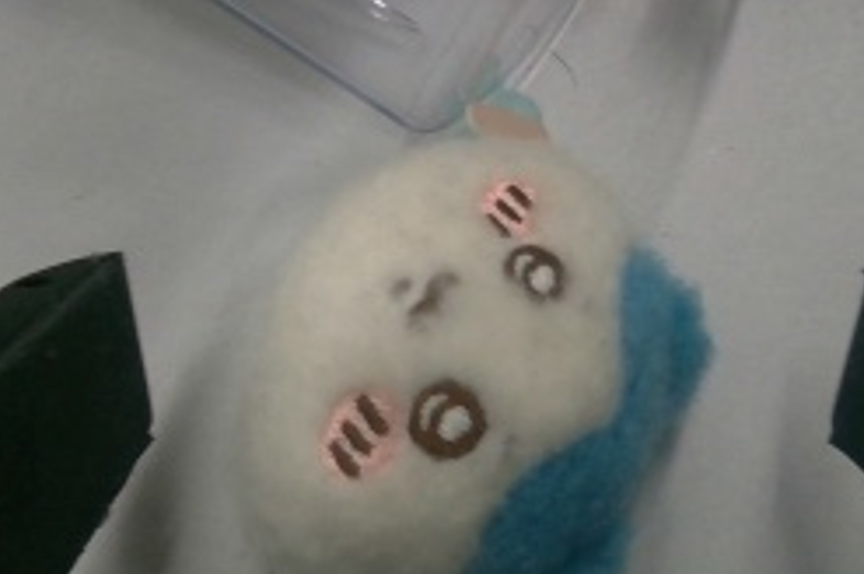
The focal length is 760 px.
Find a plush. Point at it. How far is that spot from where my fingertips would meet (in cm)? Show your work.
Where the fingertips would meet: at (474, 328), depth ≈ 10.8 cm
Plush: at (480, 365), depth ≈ 8.2 cm
Ahead = object depth - fingertip depth = 8.2 - 10.8 = -2.6 cm
Right of the fingertips ≈ 0.0 cm
Down from the fingertips ≈ 0.5 cm
Distance = √(ahead² + right² + down²) = √((-2.6)² + 0.0² + 0.5²) = 2.6 cm
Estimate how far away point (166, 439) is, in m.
0.108
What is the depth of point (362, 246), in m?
0.086
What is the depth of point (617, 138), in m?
0.136
